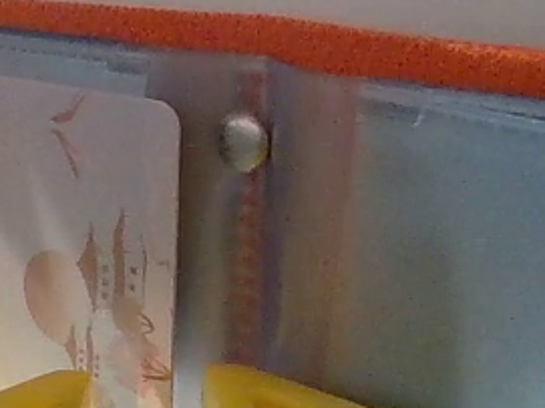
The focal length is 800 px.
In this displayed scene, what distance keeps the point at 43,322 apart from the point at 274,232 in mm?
41

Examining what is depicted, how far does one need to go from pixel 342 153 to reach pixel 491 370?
1.00 inches

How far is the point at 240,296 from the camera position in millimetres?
95

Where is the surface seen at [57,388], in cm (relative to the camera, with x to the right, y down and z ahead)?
(-2.3, 1.9, 8.3)

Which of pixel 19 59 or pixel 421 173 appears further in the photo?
pixel 19 59

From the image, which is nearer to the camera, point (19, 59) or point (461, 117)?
point (461, 117)

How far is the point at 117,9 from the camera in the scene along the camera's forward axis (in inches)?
3.89

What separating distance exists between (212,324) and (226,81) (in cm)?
2.9

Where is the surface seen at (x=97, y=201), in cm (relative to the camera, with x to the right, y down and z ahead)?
(-2.3, 0.0, 10.2)

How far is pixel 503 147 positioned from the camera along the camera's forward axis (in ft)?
0.26

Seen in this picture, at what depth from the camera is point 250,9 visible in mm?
91

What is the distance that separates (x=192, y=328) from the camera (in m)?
0.10

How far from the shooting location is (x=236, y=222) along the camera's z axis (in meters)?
0.09

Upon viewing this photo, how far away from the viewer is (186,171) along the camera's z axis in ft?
0.31

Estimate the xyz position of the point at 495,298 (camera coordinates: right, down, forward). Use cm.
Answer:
(2.1, 0.9, 8.3)

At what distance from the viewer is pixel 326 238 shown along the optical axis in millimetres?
89

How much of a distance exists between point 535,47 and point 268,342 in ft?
0.14

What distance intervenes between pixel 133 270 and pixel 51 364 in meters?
0.02

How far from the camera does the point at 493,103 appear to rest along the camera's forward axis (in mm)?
79

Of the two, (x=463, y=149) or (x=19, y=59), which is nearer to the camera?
(x=463, y=149)
